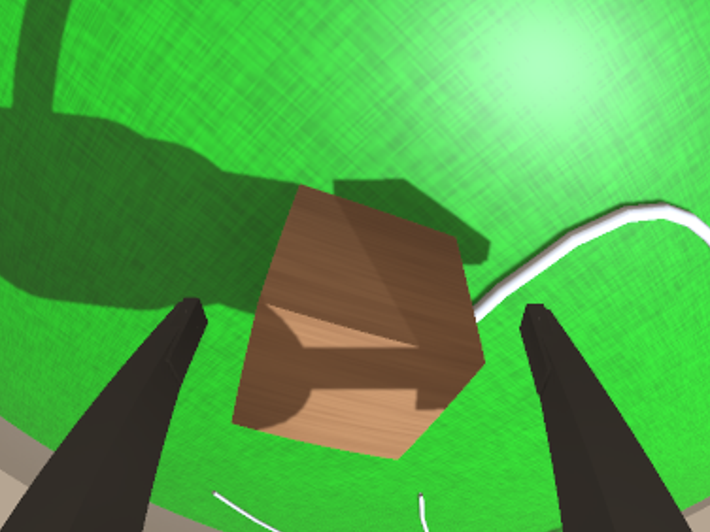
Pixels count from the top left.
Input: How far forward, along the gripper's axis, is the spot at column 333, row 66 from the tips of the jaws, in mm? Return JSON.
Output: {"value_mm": 28}
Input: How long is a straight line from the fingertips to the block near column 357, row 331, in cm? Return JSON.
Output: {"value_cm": 3.2}
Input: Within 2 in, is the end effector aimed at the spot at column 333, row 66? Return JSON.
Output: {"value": false}
